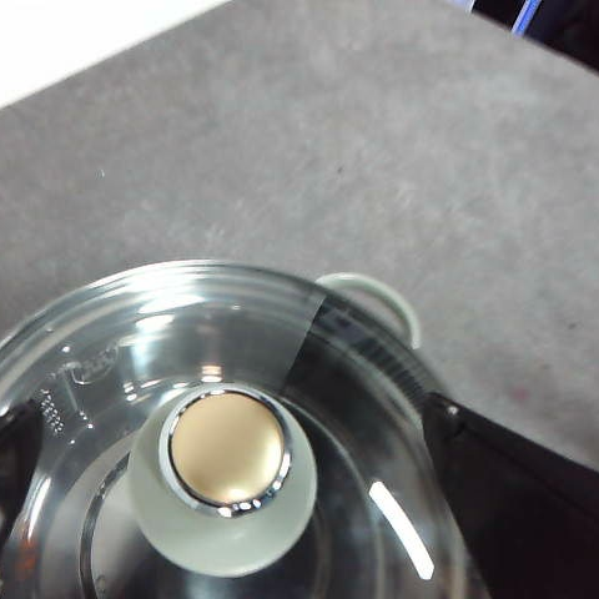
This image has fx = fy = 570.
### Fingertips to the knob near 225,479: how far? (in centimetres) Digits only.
6.9

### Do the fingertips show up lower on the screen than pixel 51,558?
no

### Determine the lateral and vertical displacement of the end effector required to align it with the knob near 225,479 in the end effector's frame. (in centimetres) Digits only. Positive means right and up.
-0.3, -5.3

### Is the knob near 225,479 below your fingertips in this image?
yes

